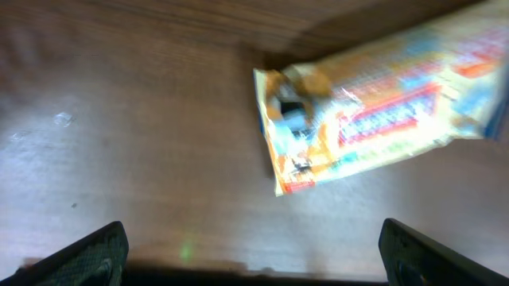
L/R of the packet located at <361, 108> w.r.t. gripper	Right.
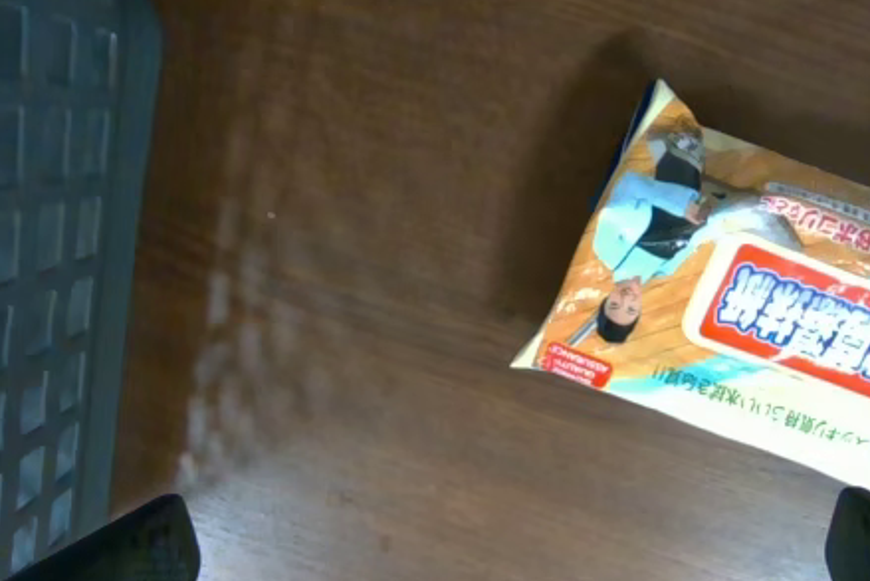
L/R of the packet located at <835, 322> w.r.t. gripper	Right.
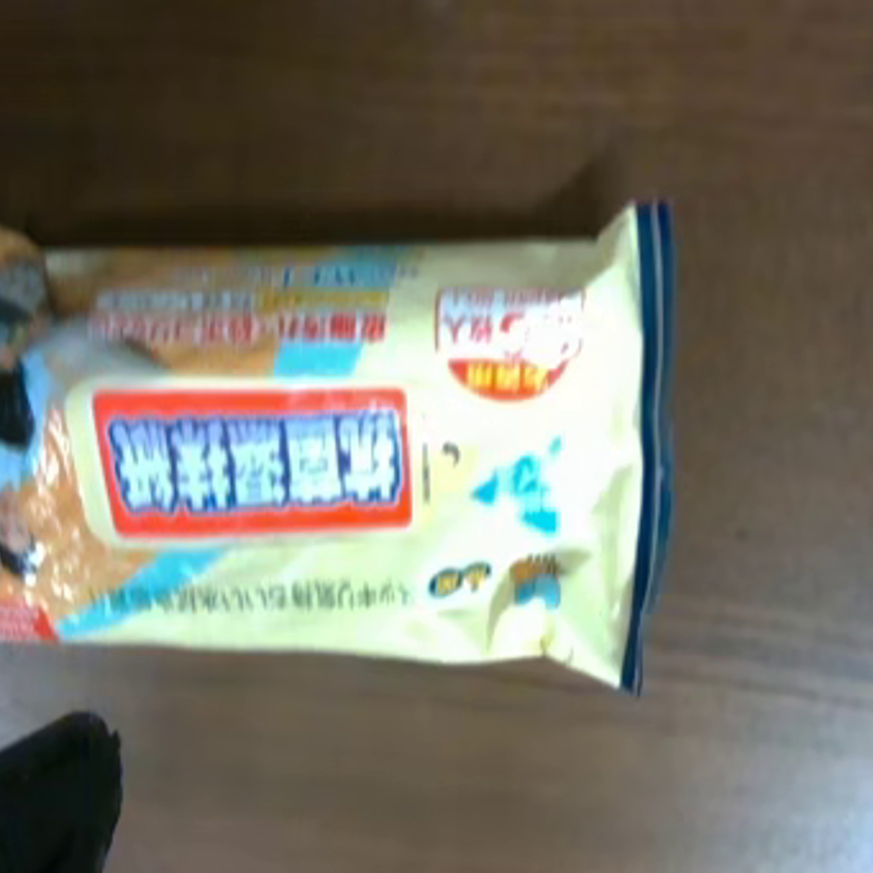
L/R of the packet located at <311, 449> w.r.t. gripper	Left.
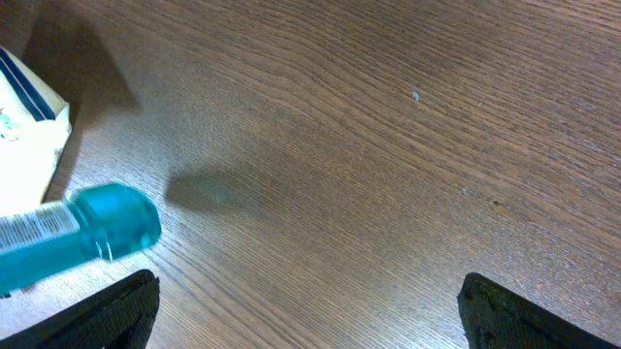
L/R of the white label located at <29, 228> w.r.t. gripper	Left.
